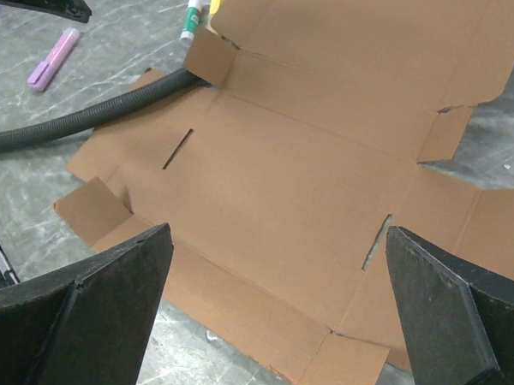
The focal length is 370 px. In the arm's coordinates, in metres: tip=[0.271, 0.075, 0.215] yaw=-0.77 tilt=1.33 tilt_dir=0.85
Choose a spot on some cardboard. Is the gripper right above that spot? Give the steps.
Cardboard: pixel (269, 161)
Spot straight below the gripper: (336, 310)
Offset right in the image: about -0.065 m
Offset up in the image: about 0.158 m
Image right, in the arm's axes = (cos(yaw), sin(yaw)) = (cos(-0.77), sin(-0.77)) = (0.718, -0.696)
Image up, in the arm's axes = (-sin(yaw), cos(yaw)) = (0.696, 0.718)
Move = offset right * image right + offset up * image up = -0.065 * (0.718, -0.696) + 0.158 * (0.696, 0.718) = (0.063, 0.159) m
Goal = tip + move = (0.271, 0.075) + (0.063, 0.159) = (0.334, 0.234) m
Distance to move = sqrt(0.063^2 + 0.159^2) = 0.171 m
Lined up (within 0.02 m)? 0.171 >= 0.02, so no
